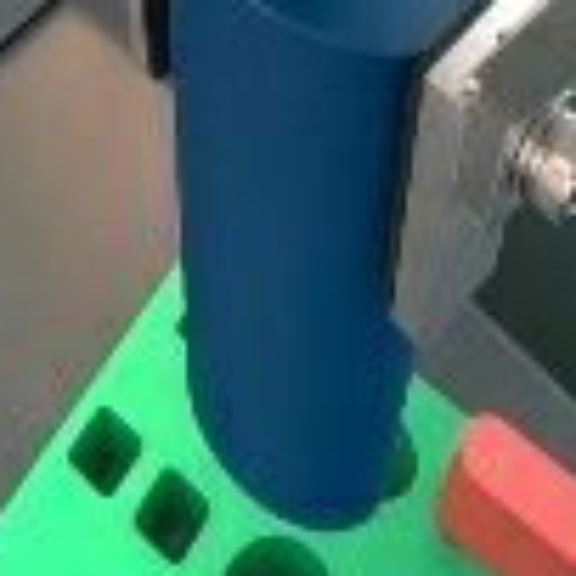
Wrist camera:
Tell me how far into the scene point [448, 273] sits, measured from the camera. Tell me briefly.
Along the camera's viewing axis, point [448, 273] is 13.7 cm out.
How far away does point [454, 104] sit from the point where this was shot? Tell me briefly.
The distance between the lens and point [454, 104] is 11.6 cm.
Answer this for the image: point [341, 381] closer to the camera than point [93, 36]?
Yes.
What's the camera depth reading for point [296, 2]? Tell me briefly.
The estimated depth of point [296, 2] from the camera is 12.5 cm.
